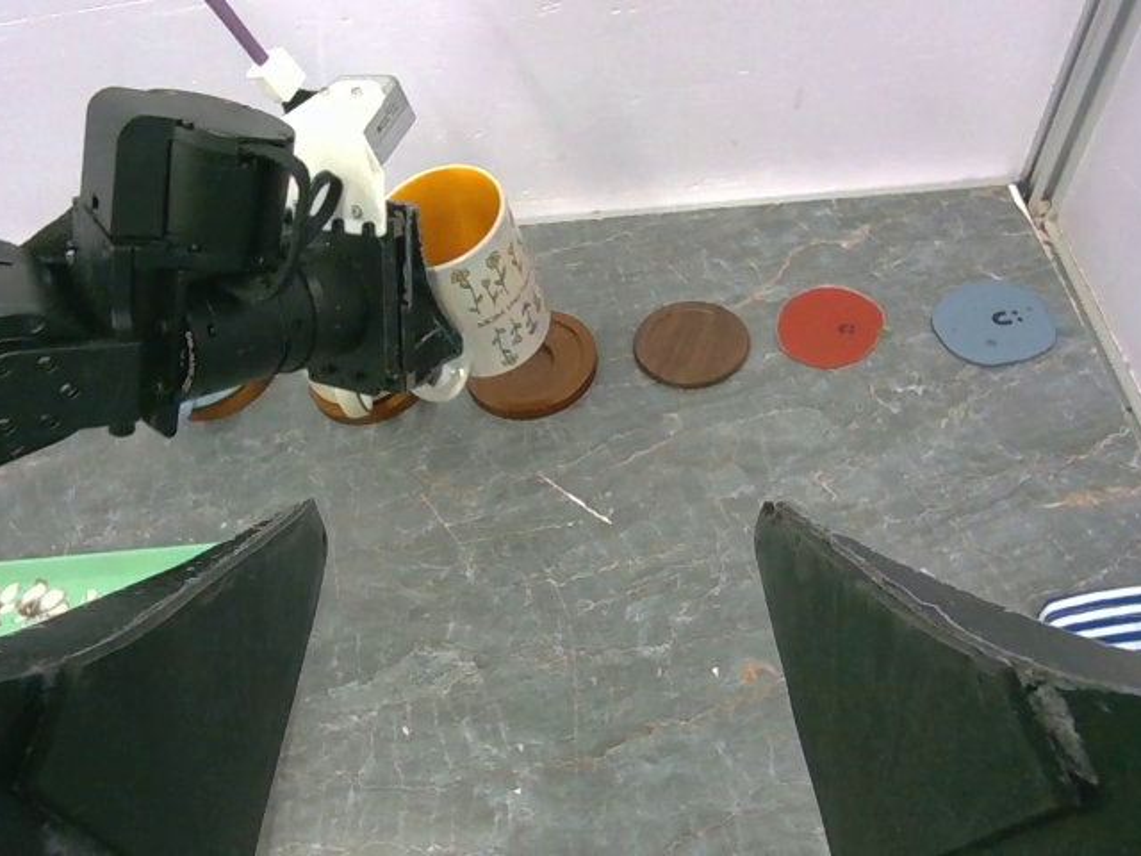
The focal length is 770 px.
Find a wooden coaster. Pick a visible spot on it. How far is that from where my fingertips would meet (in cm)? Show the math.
Where the fingertips would meet: pixel (537, 517), depth ≈ 15.0 cm
Wooden coaster: pixel (692, 334), depth ≈ 61.6 cm
Forward = object depth − fingertip depth = 61.6 − 15.0 = 46.6 cm
Right of the fingertips ≈ 11.9 cm
Down from the fingertips ≈ -9.3 cm
Straight-line distance = √(forward² + right² + down²) = √(46.6² + 11.9² + (-9.3)²) = 49.0 cm
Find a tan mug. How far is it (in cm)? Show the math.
Location: (484, 280)
Edge pixels: (459, 164), (484, 375)
Size in pixels = √((484 − 459)² + (375 − 164)²) = 212 px
True size ≈ 13.5 cm
Depth = focal length × true size / size in pixels = 770 × 13.5 / 212 = 49.0 cm
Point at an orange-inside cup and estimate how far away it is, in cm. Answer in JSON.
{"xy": [451, 191], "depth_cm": 49.1}
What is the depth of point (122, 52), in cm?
67.2
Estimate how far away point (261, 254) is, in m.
0.304
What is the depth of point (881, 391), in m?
0.558
